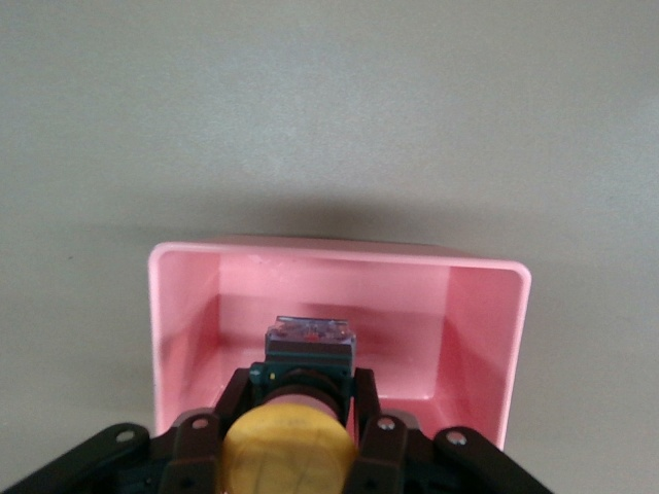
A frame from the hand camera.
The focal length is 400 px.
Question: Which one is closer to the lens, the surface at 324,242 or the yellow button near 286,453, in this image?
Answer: The yellow button near 286,453, by the look of it.

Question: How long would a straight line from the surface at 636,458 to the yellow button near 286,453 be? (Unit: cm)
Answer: I get 26.4 centimetres.

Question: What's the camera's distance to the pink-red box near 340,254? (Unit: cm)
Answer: Depth: 15.9 centimetres.

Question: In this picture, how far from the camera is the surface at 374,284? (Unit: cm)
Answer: Looks like 22.2 centimetres.

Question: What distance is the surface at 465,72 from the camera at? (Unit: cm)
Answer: 20.4 centimetres from the camera.

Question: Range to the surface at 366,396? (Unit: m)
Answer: About 0.134 metres.

